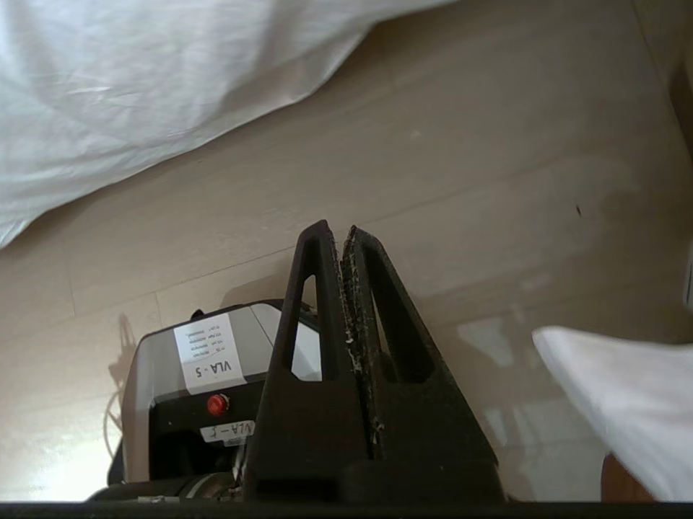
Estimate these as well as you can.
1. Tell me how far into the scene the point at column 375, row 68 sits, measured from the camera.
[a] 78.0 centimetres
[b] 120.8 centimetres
[a] 78.0 centimetres
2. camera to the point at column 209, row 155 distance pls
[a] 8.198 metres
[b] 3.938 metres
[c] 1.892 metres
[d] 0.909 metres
[d] 0.909 metres
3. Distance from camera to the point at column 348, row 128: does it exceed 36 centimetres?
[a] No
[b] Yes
[b] Yes
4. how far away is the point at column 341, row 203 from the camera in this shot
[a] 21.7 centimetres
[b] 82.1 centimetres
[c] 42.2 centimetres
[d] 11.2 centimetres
[b] 82.1 centimetres
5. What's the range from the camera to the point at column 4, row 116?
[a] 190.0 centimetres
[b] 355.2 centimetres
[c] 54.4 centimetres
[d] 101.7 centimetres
[c] 54.4 centimetres
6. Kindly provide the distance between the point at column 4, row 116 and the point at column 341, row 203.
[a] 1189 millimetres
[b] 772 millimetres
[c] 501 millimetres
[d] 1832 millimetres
[c] 501 millimetres
